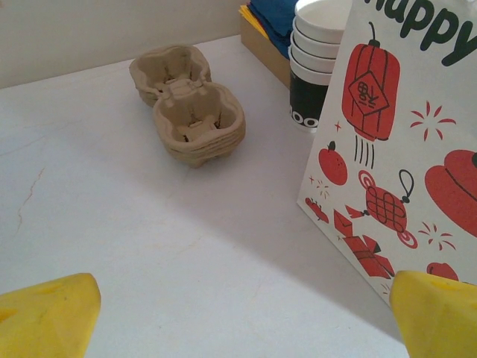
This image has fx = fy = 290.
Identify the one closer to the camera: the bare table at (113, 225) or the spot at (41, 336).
It looks like the spot at (41, 336) is nearer.

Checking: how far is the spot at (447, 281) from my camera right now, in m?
0.082 m.

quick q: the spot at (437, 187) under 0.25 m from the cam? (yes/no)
yes

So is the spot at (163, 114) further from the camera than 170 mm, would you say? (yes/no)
yes

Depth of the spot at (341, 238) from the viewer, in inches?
Estimated at 11.9 in.

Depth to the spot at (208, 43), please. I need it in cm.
It's 57.3 cm away.

